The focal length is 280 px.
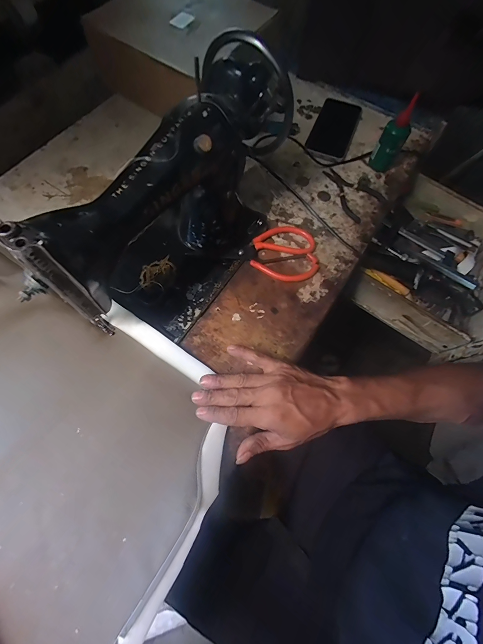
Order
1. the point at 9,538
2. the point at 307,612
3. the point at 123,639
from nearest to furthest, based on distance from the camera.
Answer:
the point at 123,639 < the point at 9,538 < the point at 307,612

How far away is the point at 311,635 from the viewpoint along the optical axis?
0.388m

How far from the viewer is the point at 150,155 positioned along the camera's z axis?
28.2 centimetres

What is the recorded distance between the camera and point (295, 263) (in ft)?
1.492

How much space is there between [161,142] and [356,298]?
454 mm

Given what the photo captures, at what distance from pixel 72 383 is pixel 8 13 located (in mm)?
593

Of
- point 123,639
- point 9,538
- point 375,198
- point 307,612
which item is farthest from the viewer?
point 375,198

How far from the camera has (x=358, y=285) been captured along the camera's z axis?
0.546 m

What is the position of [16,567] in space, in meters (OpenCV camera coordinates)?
(-0.226, 0.247, 0.286)

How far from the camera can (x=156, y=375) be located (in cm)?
36.9

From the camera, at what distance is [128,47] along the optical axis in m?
0.465

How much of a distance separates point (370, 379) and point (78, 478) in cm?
35.8

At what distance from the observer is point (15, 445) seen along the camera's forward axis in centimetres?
32.8

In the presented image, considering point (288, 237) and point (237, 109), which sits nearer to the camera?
point (237, 109)

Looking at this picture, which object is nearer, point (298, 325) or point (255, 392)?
point (255, 392)

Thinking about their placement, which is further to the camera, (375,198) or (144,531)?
(375,198)

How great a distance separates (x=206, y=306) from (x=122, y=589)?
0.322 metres

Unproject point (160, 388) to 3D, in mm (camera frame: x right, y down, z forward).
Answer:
(-104, 85, 364)

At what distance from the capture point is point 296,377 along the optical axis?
34.6cm

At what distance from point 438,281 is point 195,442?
524 mm

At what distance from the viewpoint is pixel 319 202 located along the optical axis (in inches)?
19.81

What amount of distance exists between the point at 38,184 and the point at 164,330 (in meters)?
0.346

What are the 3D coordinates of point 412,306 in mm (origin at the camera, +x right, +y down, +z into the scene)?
(314, -29, 523)
